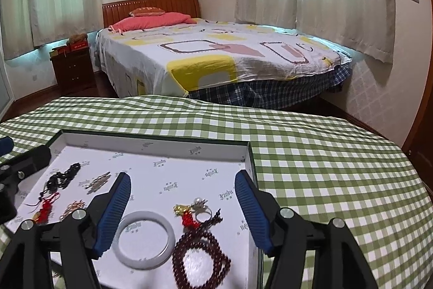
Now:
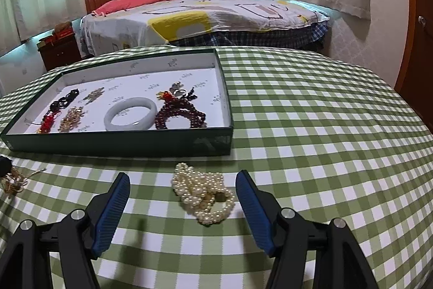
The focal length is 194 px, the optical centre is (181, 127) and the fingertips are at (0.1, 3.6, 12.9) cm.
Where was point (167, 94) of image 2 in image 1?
[187, 217]
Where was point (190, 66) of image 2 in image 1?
[216, 157]
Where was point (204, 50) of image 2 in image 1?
[236, 142]
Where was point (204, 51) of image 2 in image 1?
[235, 143]
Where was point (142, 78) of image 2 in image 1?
[156, 166]
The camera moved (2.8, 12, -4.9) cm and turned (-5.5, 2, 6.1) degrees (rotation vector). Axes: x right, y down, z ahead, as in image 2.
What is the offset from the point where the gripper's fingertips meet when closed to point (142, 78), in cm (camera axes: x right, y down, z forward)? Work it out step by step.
Same point in image 1: (156, 166)
Lens distortion: small
Corrected for the turn = (156, 166) rotated by (5.5, -2, -6.1) degrees = (153, 150)
Parallax in y = 150 - 78 = 72 px
Pixels from centre = 150 - 127 = 23 px
Depth = (focal length · move down - pixels from centre · move ahead) / parallax = (194 · 12 - 23 · (-4.9)) / 72 = (2328 - (-112.7)) / 72 = 2440.7 / 72 = 33.9 cm
Right of the camera ≈ -7.2 cm
Down from the camera ≈ -8.8 cm
Offset = (right, down, depth) - fingertips = (-7.2, -8.8, 33.9) - (0.1, 3.6, 12.9) = (-7.3, -12.4, 21.0) cm
Between the fingers? no
